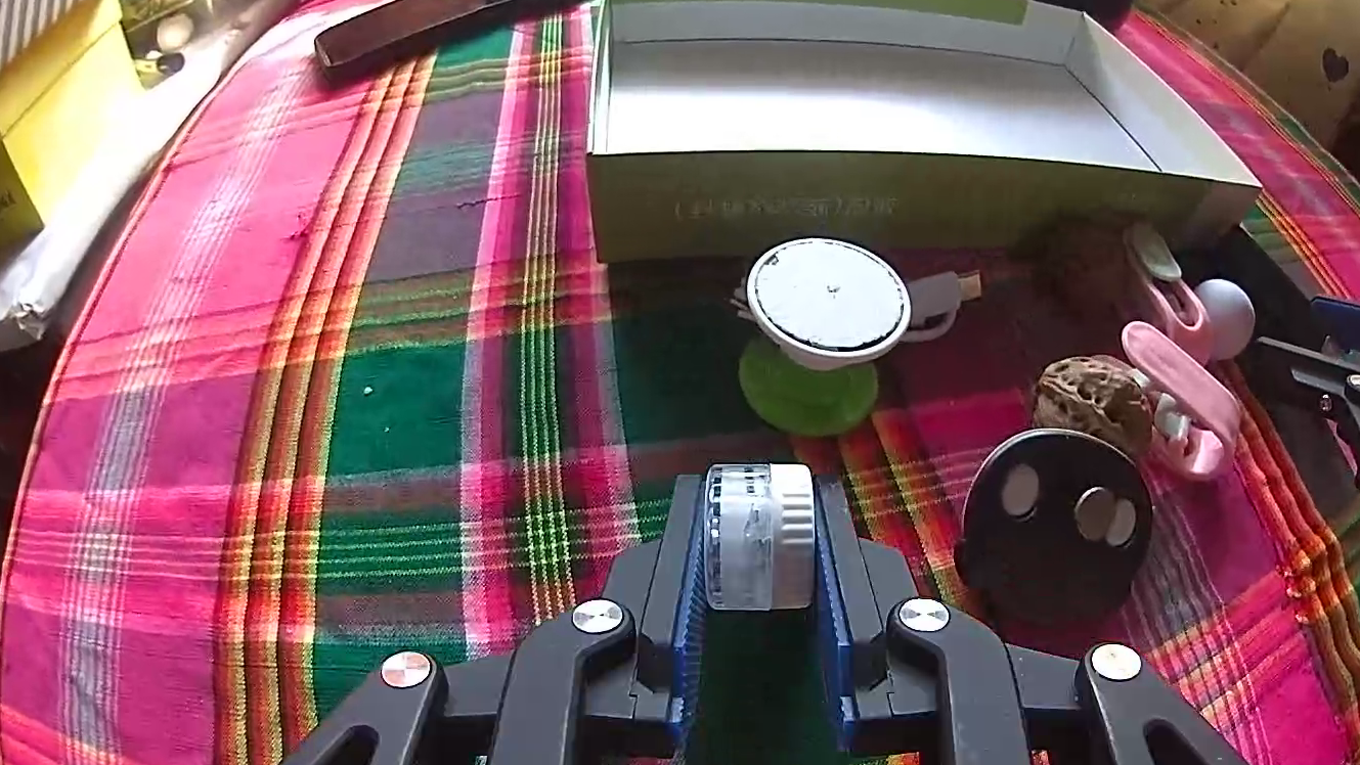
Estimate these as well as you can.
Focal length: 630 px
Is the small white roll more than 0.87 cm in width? yes
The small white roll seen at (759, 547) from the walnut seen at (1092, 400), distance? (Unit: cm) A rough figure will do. 8 cm
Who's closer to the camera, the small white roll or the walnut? the small white roll
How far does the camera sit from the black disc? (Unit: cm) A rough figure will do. 11 cm
